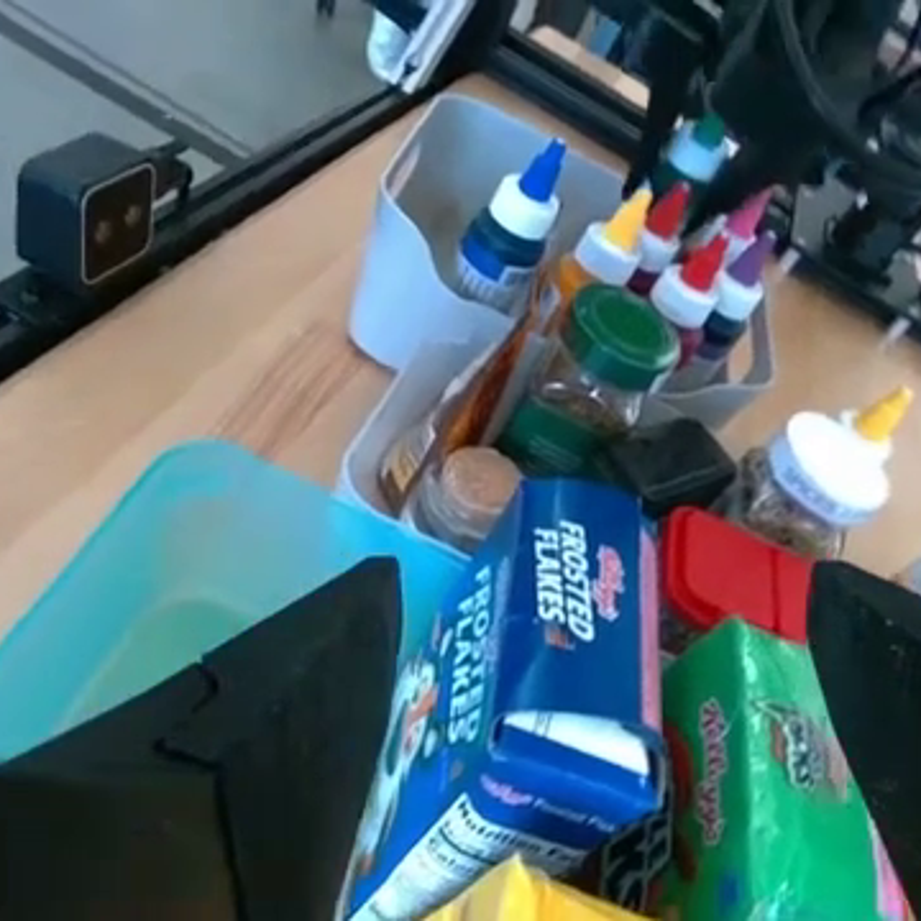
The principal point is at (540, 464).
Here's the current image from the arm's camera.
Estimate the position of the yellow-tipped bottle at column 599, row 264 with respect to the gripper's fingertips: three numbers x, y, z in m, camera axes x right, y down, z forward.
0.016, -0.099, 0.246
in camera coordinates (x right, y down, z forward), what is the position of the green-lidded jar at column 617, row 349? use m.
0.028, -0.037, 0.291
